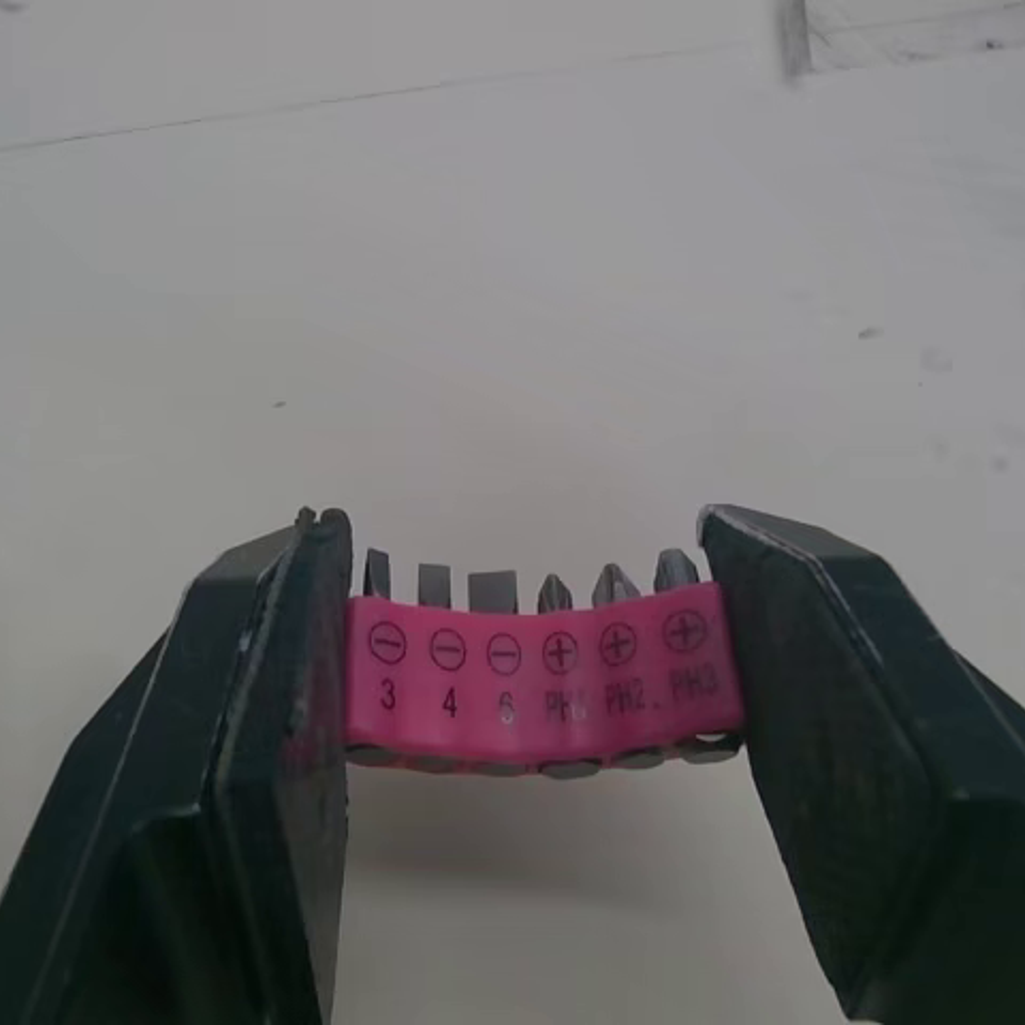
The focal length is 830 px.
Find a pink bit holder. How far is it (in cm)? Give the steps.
Location: (539, 684)
Edge pixels: (539, 615), (546, 764)
Size in the image = √((546 − 539)² + (764 − 615)²) = 149 px
Actual size ≈ 1.6 cm
Depth = focal length × actual size ÷ size in the image = 830 × 1.6 ÷ 149 = 8.9 cm
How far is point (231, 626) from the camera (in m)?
0.067
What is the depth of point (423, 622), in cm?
9.1
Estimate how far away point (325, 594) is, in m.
0.082
